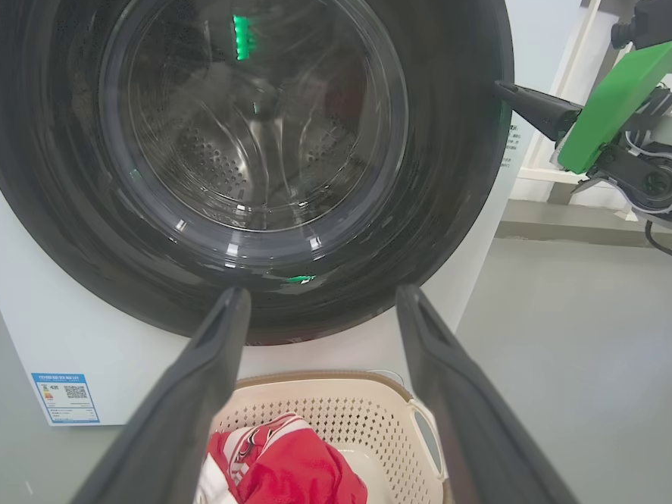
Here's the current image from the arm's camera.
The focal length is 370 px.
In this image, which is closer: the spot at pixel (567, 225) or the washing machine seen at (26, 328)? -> Looks like the washing machine seen at (26, 328).
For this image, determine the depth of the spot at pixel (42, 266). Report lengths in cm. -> 40.3cm.
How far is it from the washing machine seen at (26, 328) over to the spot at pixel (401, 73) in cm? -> It comes to 53.3cm.
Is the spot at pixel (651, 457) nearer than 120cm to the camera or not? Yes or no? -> yes
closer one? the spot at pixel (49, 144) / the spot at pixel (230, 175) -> Looks like the spot at pixel (49, 144).
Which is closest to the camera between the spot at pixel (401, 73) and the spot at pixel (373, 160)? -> The spot at pixel (401, 73) is closer to the camera.
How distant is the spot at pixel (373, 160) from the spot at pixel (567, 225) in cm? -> Somewhere around 142.8cm.
